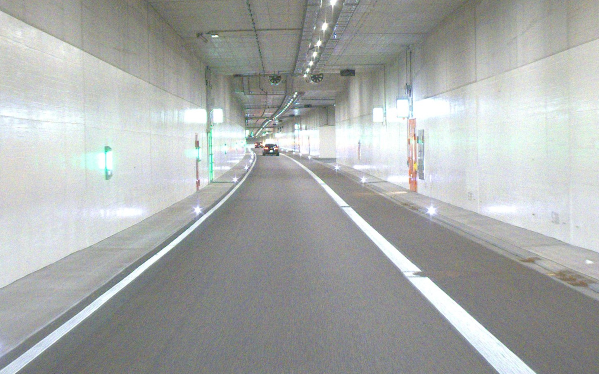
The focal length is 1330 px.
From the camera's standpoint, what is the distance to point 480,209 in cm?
3036

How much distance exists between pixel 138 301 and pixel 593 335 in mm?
4749

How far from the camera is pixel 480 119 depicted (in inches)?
1247

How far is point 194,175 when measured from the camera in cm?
3925

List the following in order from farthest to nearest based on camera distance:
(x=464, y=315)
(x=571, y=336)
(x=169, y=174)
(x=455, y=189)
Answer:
(x=455, y=189)
(x=169, y=174)
(x=464, y=315)
(x=571, y=336)

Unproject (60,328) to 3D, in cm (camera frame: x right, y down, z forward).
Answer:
(-200, 118, 1117)

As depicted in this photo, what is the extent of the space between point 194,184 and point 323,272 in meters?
23.1

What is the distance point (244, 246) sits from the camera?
67.5ft

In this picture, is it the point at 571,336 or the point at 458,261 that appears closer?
the point at 571,336

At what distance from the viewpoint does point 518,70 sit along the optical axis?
26389 millimetres

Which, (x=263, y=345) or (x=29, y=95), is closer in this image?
(x=263, y=345)

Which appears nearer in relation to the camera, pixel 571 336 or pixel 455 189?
pixel 571 336

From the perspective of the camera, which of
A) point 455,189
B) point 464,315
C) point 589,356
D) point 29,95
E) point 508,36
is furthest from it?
point 455,189

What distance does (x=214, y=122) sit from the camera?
50.8 m

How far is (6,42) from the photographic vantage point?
562 inches

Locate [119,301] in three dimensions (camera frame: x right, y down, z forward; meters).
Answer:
(-1.80, 1.14, 13.29)

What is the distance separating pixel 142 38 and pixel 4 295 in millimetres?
13755

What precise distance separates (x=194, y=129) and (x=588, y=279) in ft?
84.9

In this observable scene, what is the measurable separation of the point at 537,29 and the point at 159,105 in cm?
945

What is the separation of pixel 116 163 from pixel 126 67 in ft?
7.85

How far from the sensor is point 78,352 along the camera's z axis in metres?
9.94

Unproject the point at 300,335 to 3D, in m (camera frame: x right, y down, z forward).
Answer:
(0.01, 1.21, 10.90)

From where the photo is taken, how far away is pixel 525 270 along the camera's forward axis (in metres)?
16.4
